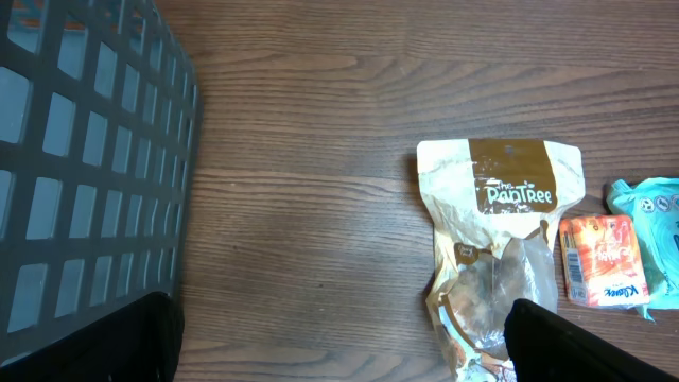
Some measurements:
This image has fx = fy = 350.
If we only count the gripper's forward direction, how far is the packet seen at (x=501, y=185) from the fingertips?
17.8 cm
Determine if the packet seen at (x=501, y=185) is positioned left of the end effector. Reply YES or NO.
NO
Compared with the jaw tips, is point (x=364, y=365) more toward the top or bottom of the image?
bottom
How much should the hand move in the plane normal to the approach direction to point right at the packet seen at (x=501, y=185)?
12.8 cm to the right / 4.3 cm down
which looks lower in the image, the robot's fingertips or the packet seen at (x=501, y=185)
the robot's fingertips
